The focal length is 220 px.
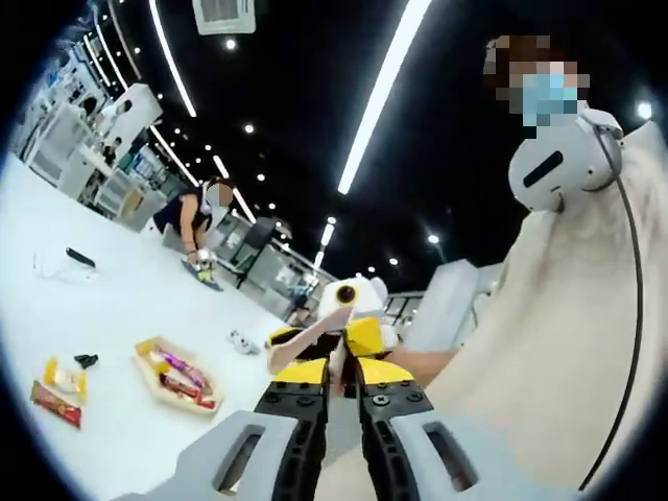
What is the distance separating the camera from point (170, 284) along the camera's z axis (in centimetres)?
76.7

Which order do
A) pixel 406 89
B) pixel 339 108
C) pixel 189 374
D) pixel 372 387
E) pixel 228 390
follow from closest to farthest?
1. pixel 372 387
2. pixel 189 374
3. pixel 228 390
4. pixel 406 89
5. pixel 339 108

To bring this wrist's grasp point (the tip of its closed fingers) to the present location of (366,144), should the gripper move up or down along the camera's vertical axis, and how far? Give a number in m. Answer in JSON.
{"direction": "up", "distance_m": 1.142}

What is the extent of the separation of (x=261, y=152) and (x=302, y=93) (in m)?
1.866

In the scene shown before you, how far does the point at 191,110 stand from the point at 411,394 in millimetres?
4816

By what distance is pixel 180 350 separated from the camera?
38.5 cm

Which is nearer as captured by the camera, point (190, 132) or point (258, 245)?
point (258, 245)

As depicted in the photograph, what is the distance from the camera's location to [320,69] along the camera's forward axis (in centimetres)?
177.3

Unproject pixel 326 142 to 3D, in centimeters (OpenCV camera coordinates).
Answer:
(-17.2, -161.0, 286.9)

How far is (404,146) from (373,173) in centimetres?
72.2

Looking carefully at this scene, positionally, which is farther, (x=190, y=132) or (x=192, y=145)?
(x=192, y=145)

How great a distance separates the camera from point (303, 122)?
2677 mm

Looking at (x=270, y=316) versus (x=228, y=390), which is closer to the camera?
(x=228, y=390)

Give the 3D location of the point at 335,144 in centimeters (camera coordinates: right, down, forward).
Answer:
(-3.7, -154.7, 282.3)

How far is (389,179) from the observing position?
2.808m

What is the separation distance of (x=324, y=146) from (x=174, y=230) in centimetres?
237.0

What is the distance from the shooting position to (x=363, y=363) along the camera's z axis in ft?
0.334

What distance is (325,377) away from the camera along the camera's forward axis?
0.085 meters

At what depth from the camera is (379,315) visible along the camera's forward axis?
0.246m

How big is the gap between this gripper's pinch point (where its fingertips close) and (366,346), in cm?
2.5

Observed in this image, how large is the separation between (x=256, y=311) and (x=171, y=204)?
1.072 metres

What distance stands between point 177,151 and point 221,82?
275.3 centimetres

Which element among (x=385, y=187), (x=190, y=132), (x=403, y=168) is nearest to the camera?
(x=403, y=168)

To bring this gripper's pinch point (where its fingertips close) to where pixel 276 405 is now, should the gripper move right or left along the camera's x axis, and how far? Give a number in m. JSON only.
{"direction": "left", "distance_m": 0.019}

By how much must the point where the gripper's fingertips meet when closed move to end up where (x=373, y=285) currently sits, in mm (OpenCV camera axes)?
(47, -12, 157)

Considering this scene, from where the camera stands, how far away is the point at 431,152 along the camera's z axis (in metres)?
2.104

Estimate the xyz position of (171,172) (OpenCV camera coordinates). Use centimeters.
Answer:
(-427.7, -212.6, 420.7)
